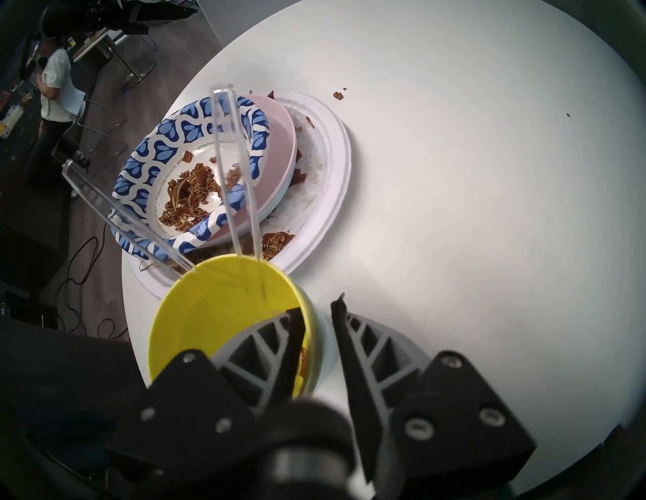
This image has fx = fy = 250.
What's the depth to the spot at column 413, row 217, in meters?
Answer:
0.196
Ranking the yellow cup near column 217, row 313 and the spot at column 397, row 218 by distance from the camera, which comes out farther?
Answer:
spot at column 397, row 218
Compute the norm of the vector from the spot at column 310, row 288 to the yellow cup near column 217, row 313. Answer in meters.
Answer:
0.073
depth of the spot at column 310, row 288
Answer in meters.
Answer:
0.196
